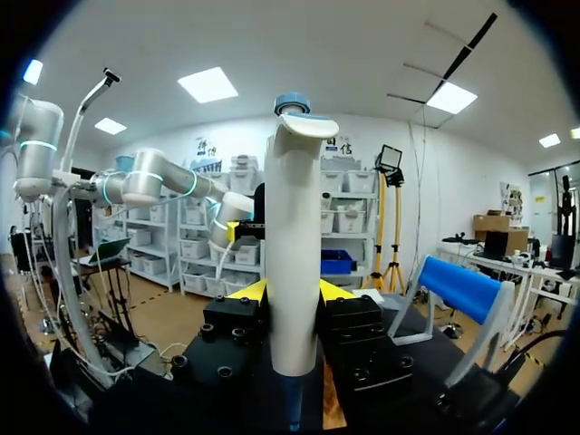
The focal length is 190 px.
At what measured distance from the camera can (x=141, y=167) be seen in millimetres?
435

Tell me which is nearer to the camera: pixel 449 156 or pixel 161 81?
pixel 161 81

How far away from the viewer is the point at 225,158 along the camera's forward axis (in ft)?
8.660

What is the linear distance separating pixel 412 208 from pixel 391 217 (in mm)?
369

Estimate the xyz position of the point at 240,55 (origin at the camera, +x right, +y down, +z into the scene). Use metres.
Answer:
(-0.523, -1.531, 1.356)

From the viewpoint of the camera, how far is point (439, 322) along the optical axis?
1.370m

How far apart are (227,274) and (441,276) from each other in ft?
7.673

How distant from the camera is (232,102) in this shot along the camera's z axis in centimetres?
223.7

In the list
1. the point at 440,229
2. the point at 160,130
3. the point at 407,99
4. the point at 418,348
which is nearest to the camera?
the point at 418,348

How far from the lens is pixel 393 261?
1921 mm

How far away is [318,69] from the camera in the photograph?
1588 millimetres

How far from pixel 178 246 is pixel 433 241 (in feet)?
11.594

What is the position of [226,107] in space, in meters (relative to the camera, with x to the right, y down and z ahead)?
(-0.977, -1.506, 2.339)

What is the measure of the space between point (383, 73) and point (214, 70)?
1.797 metres

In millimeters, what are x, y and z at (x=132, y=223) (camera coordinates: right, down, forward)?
(-2936, 209, 2563)

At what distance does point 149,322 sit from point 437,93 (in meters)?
4.076

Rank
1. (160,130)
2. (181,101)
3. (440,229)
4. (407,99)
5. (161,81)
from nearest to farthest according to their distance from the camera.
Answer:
(161,81) < (407,99) < (181,101) < (440,229) < (160,130)

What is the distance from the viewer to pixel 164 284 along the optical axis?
2125mm

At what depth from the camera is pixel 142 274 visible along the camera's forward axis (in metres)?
2.192

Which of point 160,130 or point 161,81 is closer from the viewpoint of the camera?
point 161,81

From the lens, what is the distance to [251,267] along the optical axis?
79.89 inches

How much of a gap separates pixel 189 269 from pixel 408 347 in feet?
8.626

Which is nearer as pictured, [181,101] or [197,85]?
[197,85]
